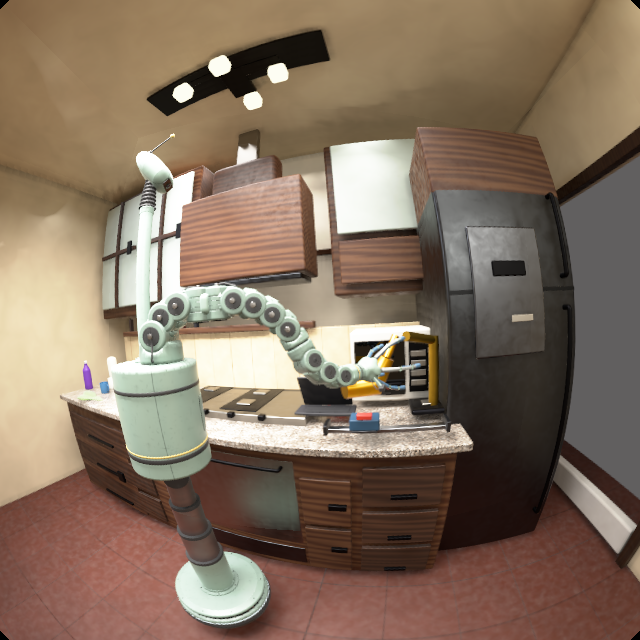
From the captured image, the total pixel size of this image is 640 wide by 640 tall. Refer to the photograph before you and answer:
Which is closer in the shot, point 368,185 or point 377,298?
point 368,185

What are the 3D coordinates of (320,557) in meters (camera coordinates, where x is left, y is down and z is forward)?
(-0.003, 1.256, 1.031)

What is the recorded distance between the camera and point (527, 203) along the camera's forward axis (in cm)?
93.9

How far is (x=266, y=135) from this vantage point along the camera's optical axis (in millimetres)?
1865

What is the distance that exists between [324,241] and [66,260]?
8.710 feet

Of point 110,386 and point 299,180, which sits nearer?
point 299,180

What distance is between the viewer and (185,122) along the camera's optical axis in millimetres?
1486

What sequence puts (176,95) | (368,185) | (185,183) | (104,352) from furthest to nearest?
(104,352) > (185,183) > (368,185) > (176,95)

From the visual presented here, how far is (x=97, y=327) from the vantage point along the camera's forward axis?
225.0 centimetres

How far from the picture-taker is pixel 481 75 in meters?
1.026

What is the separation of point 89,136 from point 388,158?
93.01 inches

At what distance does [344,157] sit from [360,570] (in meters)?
2.598

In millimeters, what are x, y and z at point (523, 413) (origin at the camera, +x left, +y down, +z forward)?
(-971, 446, 971)

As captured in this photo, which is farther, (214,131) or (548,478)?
(214,131)

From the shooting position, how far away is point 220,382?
6.582 feet

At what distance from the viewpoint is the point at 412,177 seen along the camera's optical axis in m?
1.445

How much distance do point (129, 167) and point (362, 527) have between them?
3281mm

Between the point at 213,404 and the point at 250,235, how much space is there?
106.8cm

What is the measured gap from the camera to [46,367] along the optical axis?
156.3cm

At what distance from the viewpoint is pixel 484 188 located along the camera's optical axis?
0.989 meters

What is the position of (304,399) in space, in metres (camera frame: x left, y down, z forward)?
(0.081, 0.417, 1.366)

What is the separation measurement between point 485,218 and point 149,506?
264.8 centimetres

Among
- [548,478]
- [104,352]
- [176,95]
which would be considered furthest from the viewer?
[104,352]
